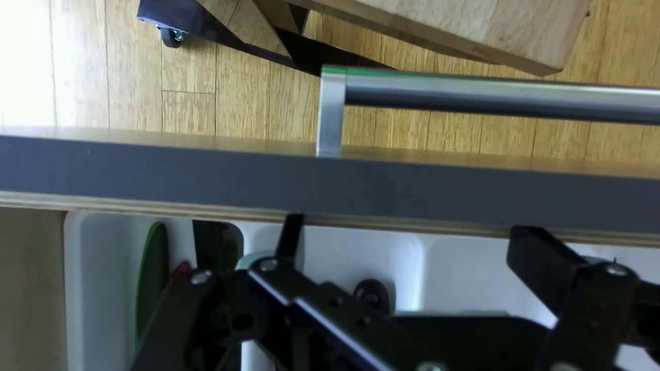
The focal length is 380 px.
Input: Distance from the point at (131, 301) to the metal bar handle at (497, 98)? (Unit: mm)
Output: about 244 millimeters
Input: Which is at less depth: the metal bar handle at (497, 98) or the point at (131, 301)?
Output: the metal bar handle at (497, 98)
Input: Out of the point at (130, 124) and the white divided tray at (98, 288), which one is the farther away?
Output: the point at (130, 124)
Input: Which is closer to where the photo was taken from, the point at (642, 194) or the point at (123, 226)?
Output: the point at (642, 194)
